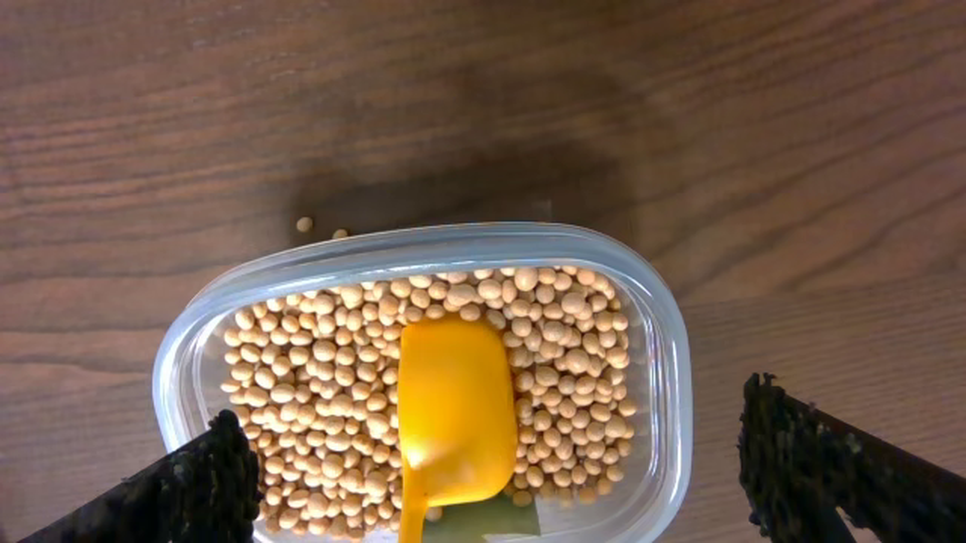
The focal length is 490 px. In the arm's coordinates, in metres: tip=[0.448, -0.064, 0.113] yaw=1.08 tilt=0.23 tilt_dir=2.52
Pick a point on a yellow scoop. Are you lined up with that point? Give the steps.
Yellow scoop: at (458, 420)
Going straight down, the gripper lands at: (473, 339)
Offset right in the picture ≈ -0.005 m
Offset up in the picture ≈ -0.023 m
Picture right, in the arm's axes = (cos(yaw), sin(yaw)) = (cos(1.08), sin(1.08)) = (0.471, 0.882)
Picture up, in the arm's axes = (-sin(yaw), cos(yaw)) = (-0.882, 0.471)
Move = offset right · picture right + offset up · picture up = -0.005 · (0.471, 0.882) + (-0.023) · (-0.882, 0.471) = (0.018, -0.015) m
Target = tip + move = (0.448, -0.064) + (0.018, -0.015) = (0.466, -0.079) m
Length of the move = √(0.018² + (-0.015)²) = 0.023 m
Lined up (within 0.02 m)? 0.023 ≥ 0.02, so no
